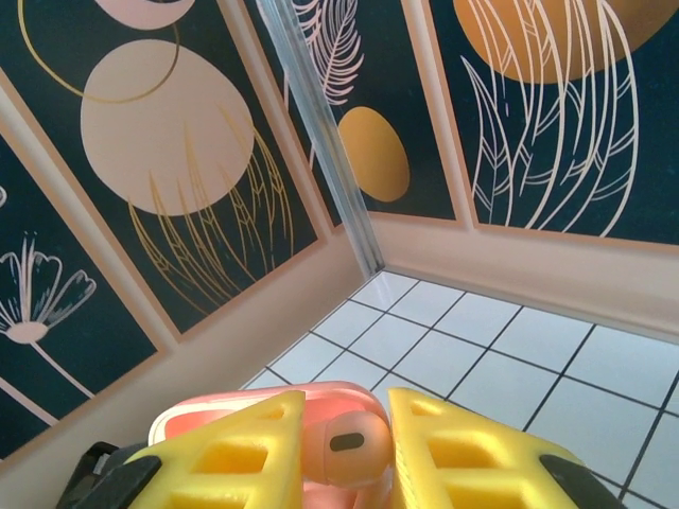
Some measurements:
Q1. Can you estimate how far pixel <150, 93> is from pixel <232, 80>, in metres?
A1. 0.134

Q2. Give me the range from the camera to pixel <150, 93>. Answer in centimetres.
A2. 60.5

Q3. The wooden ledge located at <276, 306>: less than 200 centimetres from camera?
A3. yes

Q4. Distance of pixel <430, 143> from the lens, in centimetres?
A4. 63.4

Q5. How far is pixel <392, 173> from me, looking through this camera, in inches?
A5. 28.9

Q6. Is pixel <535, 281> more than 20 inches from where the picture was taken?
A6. yes

